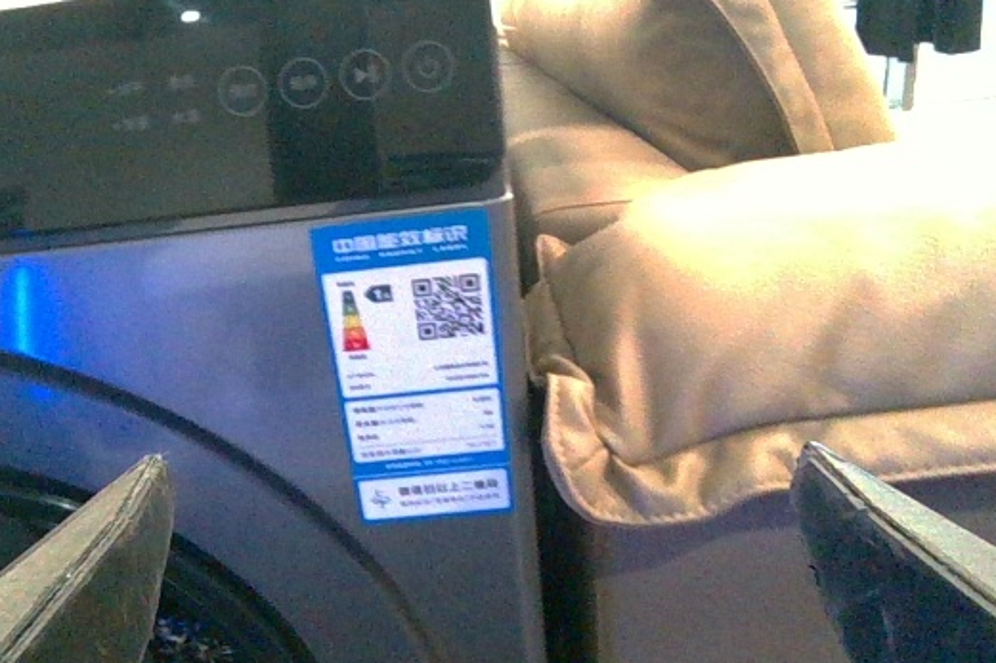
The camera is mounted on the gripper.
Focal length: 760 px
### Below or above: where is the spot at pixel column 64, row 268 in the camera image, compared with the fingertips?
Above

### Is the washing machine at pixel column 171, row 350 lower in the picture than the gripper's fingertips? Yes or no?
No

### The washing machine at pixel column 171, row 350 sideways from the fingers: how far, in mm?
Left: 101mm

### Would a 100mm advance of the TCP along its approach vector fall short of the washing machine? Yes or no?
Yes

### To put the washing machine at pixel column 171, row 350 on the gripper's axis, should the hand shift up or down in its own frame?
Down

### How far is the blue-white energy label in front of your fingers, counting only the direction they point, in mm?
Around 178mm

